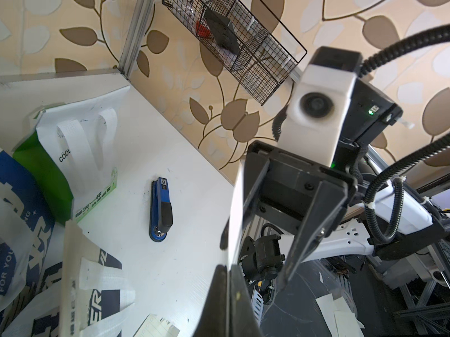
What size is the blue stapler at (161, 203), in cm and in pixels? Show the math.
Real size: about 15.2 cm
Edges: (159, 241), (163, 178)
Size in pixels = sqrt((163 - 159)^2 + (241 - 178)^2) = 63 px
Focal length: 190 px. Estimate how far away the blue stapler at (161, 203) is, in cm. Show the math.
Distance = focal length * real size / size in pixels = 190 * 15.2 / 63 = 45.8 cm
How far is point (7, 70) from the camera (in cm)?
45.8
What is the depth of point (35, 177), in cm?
26.2
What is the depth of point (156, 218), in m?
0.460
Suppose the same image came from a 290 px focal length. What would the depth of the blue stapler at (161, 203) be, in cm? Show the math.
Distance = focal length * real size / size in pixels = 290 * 15.2 / 63 = 70.0 cm
